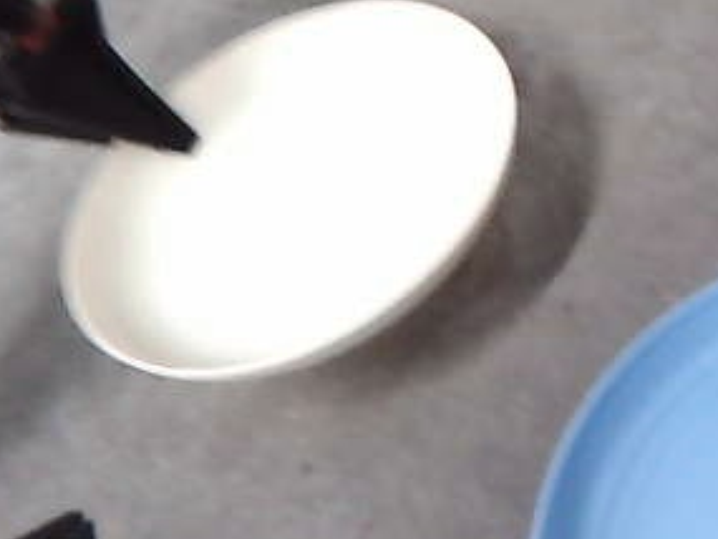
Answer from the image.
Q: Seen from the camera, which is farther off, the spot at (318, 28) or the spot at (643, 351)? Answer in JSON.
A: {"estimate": "spot at (318, 28)"}
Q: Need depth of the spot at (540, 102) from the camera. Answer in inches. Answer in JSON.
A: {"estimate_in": 19.2}
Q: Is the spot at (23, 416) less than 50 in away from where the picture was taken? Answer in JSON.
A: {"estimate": true}
